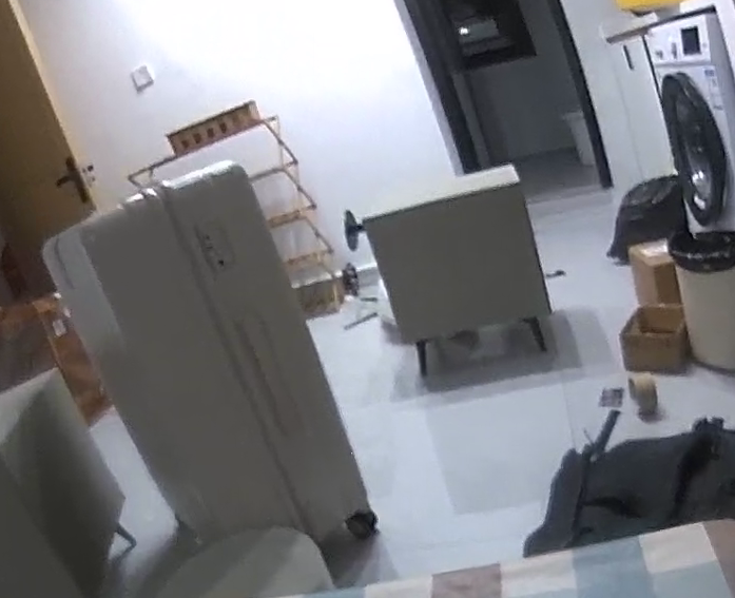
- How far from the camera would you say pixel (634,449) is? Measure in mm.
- Maybe 1076 millimetres.
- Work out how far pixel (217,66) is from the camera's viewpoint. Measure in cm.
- 272.4 centimetres or so.
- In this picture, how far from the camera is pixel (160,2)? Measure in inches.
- Its depth is about 104.4 inches.
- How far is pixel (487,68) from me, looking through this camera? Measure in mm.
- That's 4921 millimetres.
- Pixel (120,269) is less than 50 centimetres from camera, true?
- No
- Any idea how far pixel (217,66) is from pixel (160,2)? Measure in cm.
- Estimated: 42.8 centimetres.
